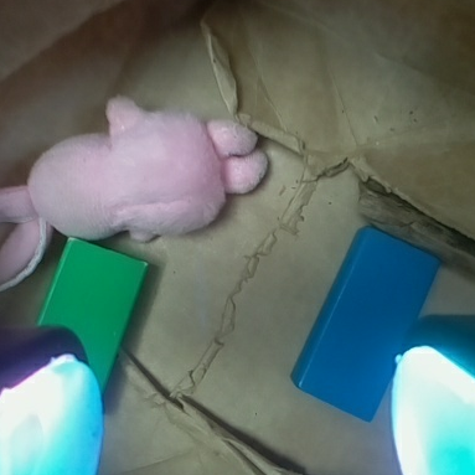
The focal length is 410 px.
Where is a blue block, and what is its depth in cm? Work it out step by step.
Position in the image: (345, 366)
Edges: (329, 403), (403, 242)
Span in the image = √((403 - 329)² + (403 - 242)²) = 177 px
Real span ≈ 6.1 cm
Depth = focal length · real span / span in the image = 410 · 6.1 / 177 = 14.1 cm
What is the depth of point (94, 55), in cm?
14.5
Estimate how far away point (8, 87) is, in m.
0.12
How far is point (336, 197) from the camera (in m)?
0.16
